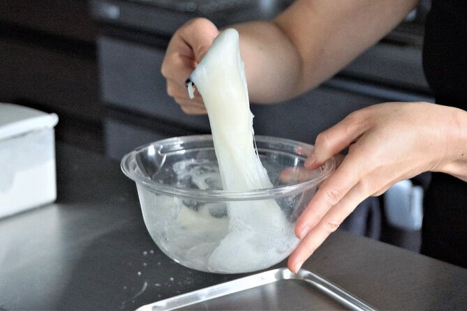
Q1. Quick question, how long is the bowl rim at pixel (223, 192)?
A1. close to 6.6 inches

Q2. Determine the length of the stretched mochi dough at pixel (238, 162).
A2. 7.9 inches or so.

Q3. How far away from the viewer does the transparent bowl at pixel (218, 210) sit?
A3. Approximately 35.3 inches.

